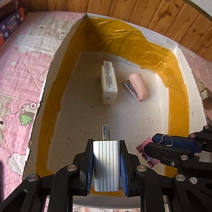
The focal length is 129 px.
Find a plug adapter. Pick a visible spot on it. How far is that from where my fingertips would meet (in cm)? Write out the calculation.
Where the fingertips would meet: pixel (104, 143), depth ≈ 13.1 cm
Plug adapter: pixel (106, 165), depth ≈ 9.3 cm
Forward = object depth − fingertip depth = 9.3 − 13.1 = -3.8 cm
Right of the fingertips ≈ 0.1 cm
Down from the fingertips ≈ 0.8 cm
Distance = √(forward² + right² + down²) = √((-3.8)² + 0.1² + 0.8²) = 3.9 cm
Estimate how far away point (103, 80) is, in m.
0.225
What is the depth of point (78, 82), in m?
0.273
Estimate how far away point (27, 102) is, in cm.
23.1
